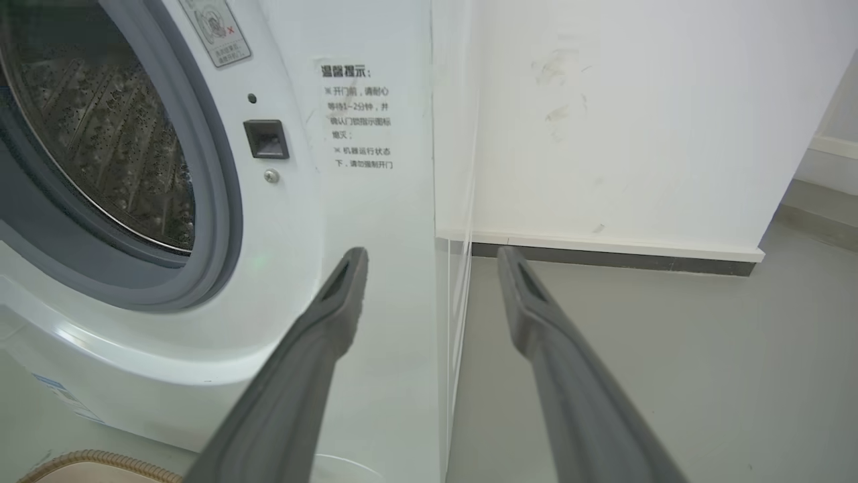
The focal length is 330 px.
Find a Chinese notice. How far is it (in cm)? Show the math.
Location: (356, 94)
Edge pixels: (352, 63), (362, 169)
Apparent span = sqrt((362 - 352)^2 + (169 - 63)^2) = 106 px
Actual span: about 4.7 cm
Depth = focal length * actual span / apparent span = 330 * 4.7 / 106 = 14.6 cm
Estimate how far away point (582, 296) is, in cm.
75.6
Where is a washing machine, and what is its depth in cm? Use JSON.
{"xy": [239, 133], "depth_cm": 19.1}
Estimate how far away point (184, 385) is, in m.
0.339
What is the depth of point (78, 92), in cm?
42.6
